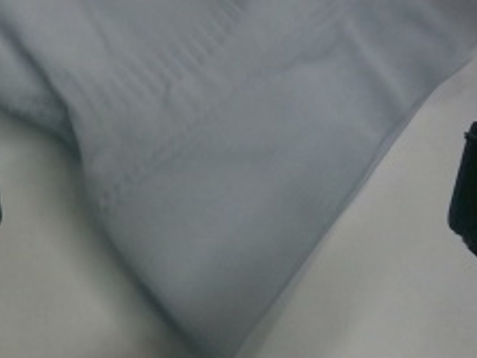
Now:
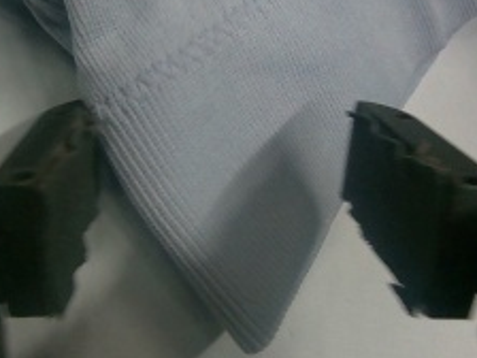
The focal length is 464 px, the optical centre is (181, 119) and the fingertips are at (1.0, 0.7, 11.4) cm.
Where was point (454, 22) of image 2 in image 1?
[417, 94]
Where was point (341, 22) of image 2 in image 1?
[299, 113]
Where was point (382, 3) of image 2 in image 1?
[338, 91]
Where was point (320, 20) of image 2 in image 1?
[273, 114]
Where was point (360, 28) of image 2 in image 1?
[315, 114]
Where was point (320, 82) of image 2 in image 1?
[277, 161]
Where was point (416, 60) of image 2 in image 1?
[382, 130]
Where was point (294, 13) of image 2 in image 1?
[249, 114]
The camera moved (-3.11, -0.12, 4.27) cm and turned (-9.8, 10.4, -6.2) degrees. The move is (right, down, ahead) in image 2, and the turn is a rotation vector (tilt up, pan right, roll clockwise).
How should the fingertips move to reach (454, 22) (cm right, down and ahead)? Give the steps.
In image 1: (417, 94)
Lens distortion: small
Without the rotation = (417, 94) rotated by (9.8, -10.4, 6.2) degrees = (328, 38)
Parallax in x = 328 − 454 = -126 px
Pixels from centre = 328 − 181 = 147 px
Depth = (focal length × move right − pixels from centre × move ahead) ÷ parallax = (464 × (-3.11) − 147 × 4.27) ÷ (-126) = (-1443.04 − 627.69) ÷ (-126) = -2070.73 ÷ (-126) = 16.4 cm
Right of the camera ≈ 9.8 cm
Down from the camera ≈ -3.5 cm
From the fingertips = (right, down, depth) − fingertips = (9.8, -3.5, 16.4) − (1.0, 0.7, 11.4) = (8.8, -4.2, 5.0) cm
Between the fingers? no
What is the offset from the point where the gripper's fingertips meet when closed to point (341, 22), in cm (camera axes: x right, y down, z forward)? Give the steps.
In image 1: (299, 113)
Lens distortion: small
Without the rotation = (299, 113) rotated by (9.8, -10.4, 6.2) degrees = (218, 42)
Parallax in x = 218 − 341 = -123 px
Pixels from centre = 218 − 181 = 37 px
Depth = (focal length × move right − pixels from centre × move ahead) ÷ parallax = (464 × (-3.11) − 37 × 4.27) ÷ (-123) = (-1443.04 − 157.99) ÷ (-123) = -1601.03 ÷ (-123) = 13.0 cm
Right of the camera = (x − centre x) × depth ÷ focal length = (341 − 181) × 13.0 ÷ 464 = 4.5 cm
Down from the camera = (y − centre y) × depth ÷ focal length = (22 − 119) × 13.0 ÷ 464 = -2.7 cm
From the fingertips = (right, down, depth) − fingertips = (4.5, -2.7, 13.0) − (1.0, 0.7, 11.4) = (3.5, -3.4, 1.6) cm
Between the fingers? no
